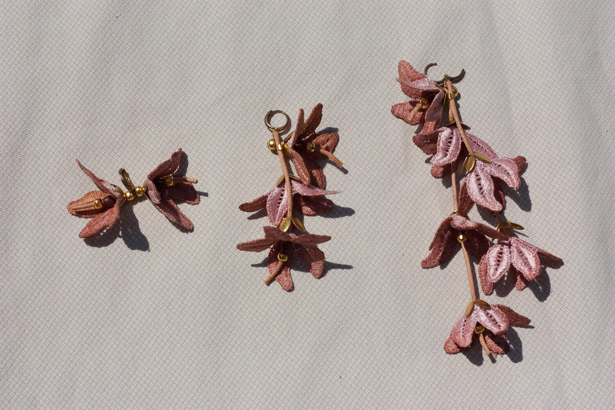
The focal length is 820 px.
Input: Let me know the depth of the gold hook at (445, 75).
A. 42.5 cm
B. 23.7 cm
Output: A. 42.5 cm
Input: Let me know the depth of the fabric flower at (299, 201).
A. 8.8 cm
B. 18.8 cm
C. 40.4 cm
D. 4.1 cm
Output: C. 40.4 cm
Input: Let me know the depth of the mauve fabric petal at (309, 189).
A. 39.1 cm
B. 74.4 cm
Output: A. 39.1 cm
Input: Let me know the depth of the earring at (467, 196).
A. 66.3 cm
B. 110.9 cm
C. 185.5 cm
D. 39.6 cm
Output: D. 39.6 cm
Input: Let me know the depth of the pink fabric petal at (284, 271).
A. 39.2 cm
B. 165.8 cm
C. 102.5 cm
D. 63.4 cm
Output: A. 39.2 cm
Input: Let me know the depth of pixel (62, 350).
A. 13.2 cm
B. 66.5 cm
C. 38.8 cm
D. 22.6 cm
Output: C. 38.8 cm
